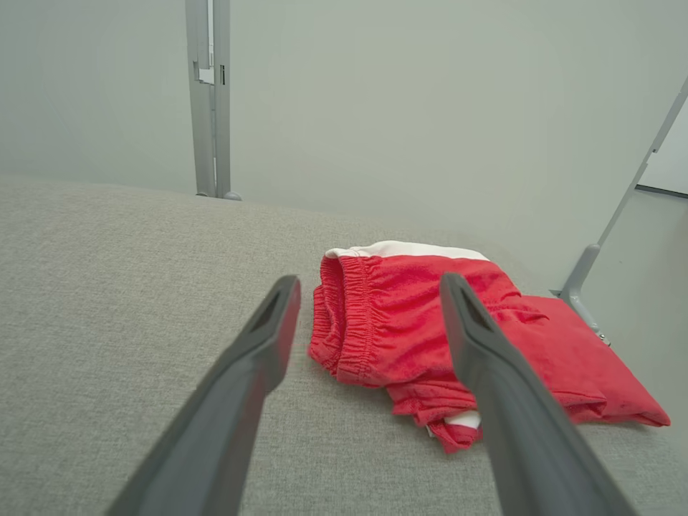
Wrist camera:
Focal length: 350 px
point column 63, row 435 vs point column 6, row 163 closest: point column 63, row 435
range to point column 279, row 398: 22.7cm
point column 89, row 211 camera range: 38.4cm
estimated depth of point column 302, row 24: 65.2cm
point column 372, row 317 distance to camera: 24.1cm
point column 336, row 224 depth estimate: 47.2cm
